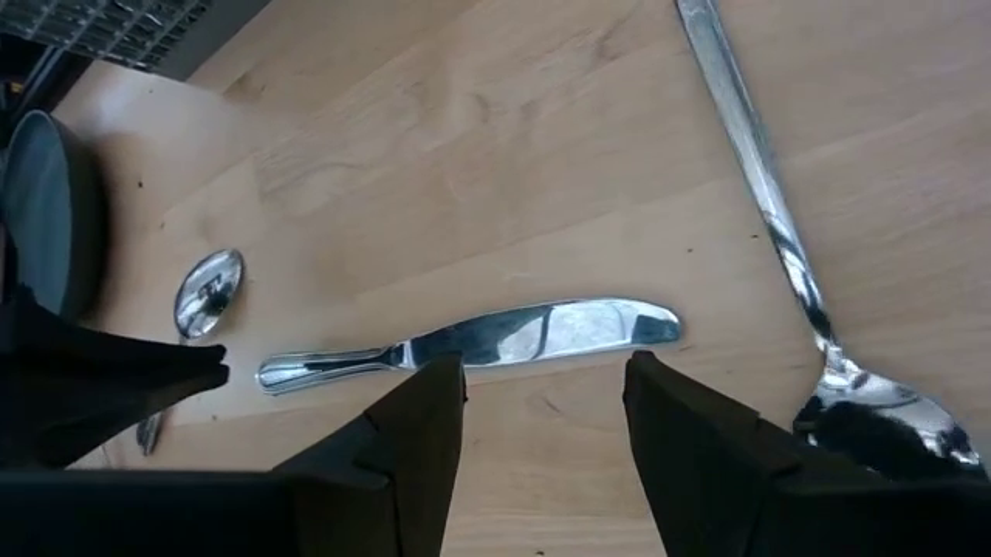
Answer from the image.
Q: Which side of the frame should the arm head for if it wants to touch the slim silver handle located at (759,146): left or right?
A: right
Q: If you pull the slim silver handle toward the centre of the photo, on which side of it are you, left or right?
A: left
